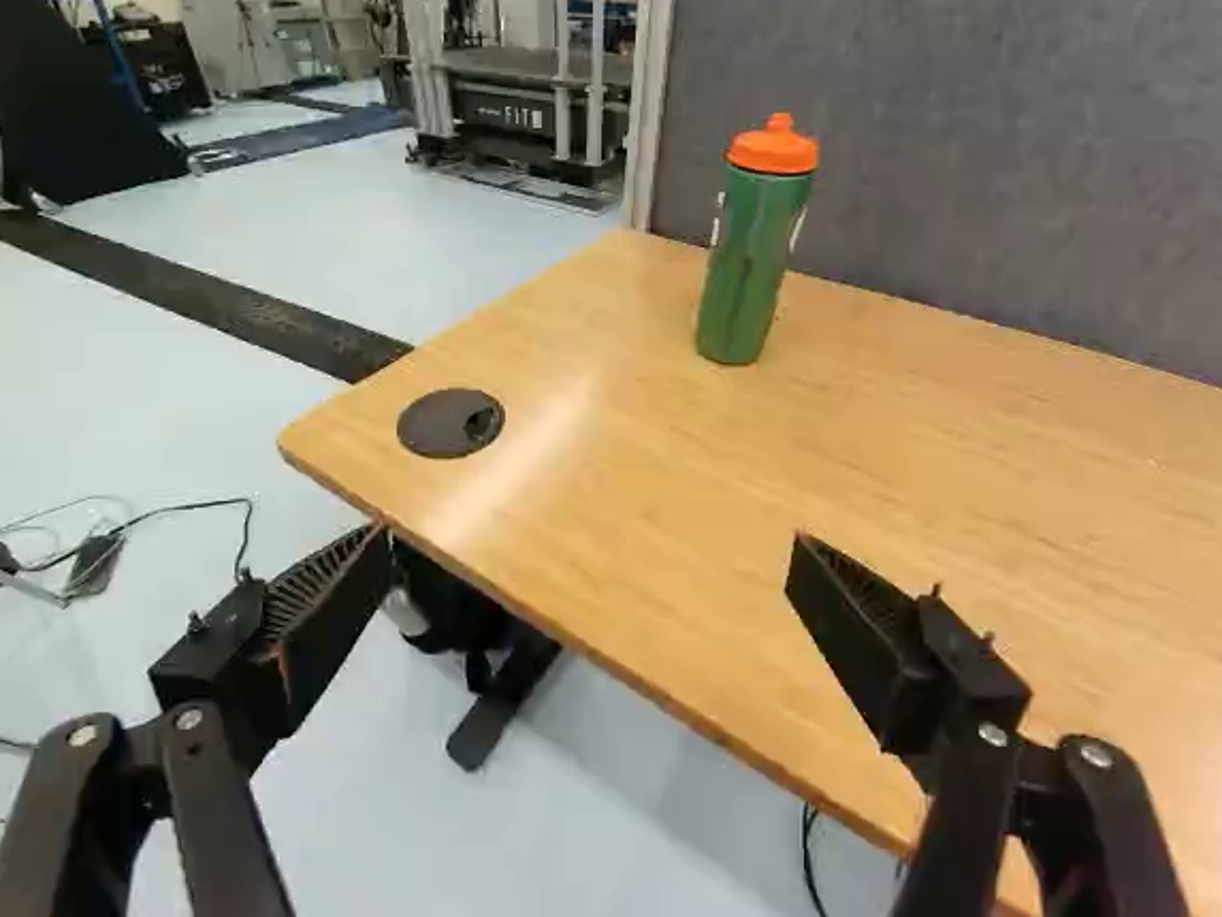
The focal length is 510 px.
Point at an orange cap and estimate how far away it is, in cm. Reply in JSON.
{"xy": [773, 152], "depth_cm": 40.0}
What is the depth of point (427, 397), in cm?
46.8
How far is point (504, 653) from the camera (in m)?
0.97
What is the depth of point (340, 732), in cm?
88.0
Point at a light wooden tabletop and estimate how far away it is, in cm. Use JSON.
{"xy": [997, 448], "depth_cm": 44.1}
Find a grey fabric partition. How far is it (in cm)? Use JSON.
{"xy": [954, 107], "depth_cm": 55.1}
